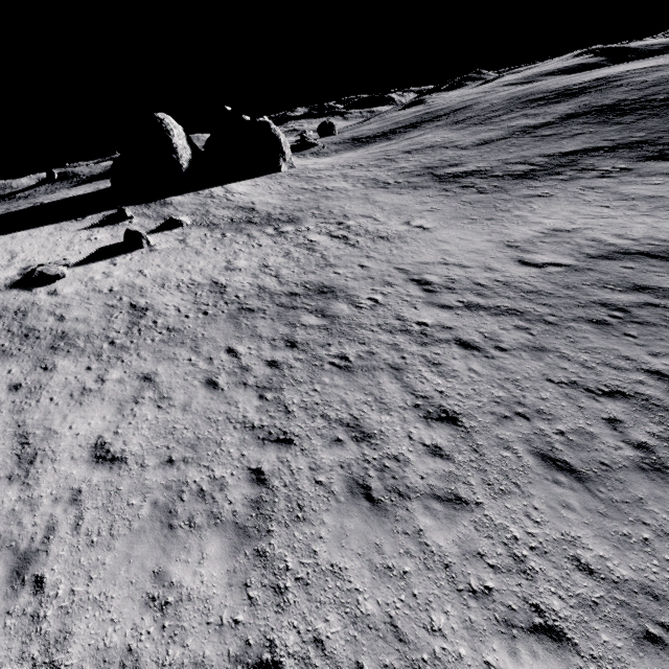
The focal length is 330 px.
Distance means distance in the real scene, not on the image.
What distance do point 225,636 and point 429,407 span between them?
6.15 metres

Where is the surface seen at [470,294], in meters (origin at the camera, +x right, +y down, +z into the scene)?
(5.38, -1.59, 13.20)

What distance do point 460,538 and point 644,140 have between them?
33996 mm

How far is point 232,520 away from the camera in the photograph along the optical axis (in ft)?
22.5

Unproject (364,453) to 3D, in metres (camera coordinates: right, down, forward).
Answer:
(0.70, 2.77, 7.82)

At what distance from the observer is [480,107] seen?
6212 cm

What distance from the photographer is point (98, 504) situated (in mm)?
7379

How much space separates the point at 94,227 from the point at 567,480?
31.1m

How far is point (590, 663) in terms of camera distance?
182 inches

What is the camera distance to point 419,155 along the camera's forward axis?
127ft

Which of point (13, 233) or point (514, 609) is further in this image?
point (13, 233)

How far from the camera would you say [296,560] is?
6.10 m

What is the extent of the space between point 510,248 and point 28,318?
2212 centimetres

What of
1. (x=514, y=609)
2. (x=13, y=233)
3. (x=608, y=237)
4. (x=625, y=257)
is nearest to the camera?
(x=514, y=609)

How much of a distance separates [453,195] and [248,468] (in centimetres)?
2396

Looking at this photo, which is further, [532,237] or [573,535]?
[532,237]

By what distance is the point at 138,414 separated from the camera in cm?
959

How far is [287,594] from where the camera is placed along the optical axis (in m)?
5.69

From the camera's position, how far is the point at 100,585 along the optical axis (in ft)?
19.9

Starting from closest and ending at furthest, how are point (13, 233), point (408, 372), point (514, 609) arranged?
point (514, 609), point (408, 372), point (13, 233)

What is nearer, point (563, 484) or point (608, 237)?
point (563, 484)

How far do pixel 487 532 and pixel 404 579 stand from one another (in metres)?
1.77

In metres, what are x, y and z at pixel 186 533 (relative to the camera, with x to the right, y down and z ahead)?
(-2.96, 3.99, 6.70)
